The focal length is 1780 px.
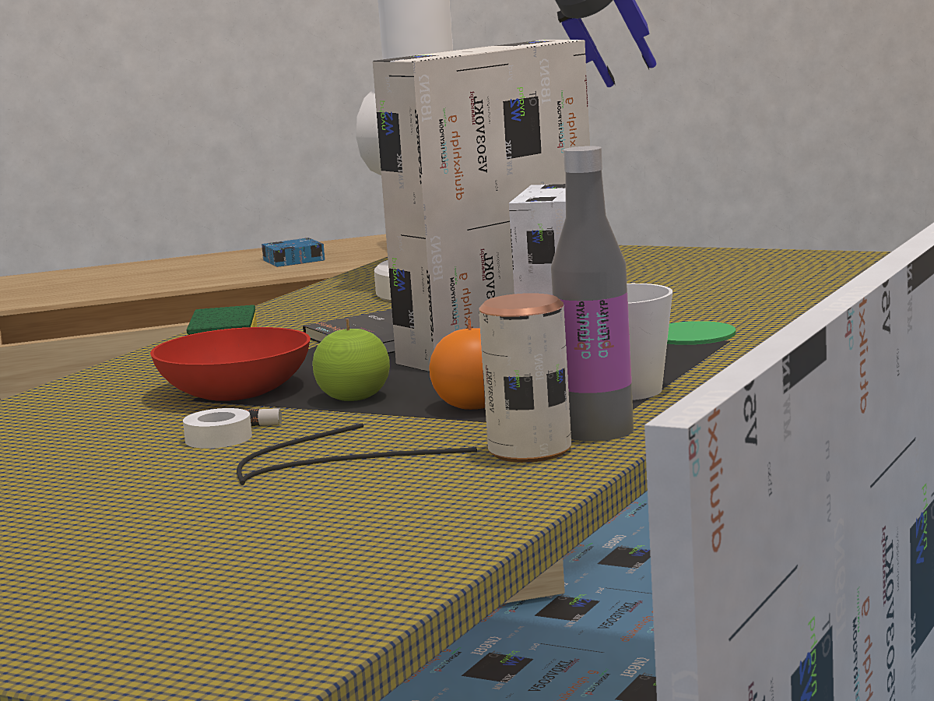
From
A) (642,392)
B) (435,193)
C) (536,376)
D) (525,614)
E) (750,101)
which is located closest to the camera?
(536,376)

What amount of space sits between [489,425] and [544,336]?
0.088 metres

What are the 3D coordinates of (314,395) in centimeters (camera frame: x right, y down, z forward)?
(-13.9, 4.1, 163.4)

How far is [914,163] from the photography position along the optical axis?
5.015m

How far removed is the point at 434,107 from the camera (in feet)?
5.382

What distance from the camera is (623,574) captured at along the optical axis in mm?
2942

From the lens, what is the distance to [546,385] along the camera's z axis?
1.372m

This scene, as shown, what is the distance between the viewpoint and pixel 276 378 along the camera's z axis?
1.619 metres

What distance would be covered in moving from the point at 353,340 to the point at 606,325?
0.270m

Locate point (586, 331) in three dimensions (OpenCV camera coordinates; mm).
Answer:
(94, -15, 1409)

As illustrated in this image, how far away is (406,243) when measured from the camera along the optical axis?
1.678 metres

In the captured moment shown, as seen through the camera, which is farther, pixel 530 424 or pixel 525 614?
pixel 525 614

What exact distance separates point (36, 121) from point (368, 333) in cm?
298.1

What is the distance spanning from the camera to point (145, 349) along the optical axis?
6.142ft

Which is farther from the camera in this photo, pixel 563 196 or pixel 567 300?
pixel 563 196

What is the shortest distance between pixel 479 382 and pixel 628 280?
1.901ft

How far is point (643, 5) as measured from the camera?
15.454 feet

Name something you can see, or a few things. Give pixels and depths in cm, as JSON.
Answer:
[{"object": "bottle", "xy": [593, 305], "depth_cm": 140.4}]
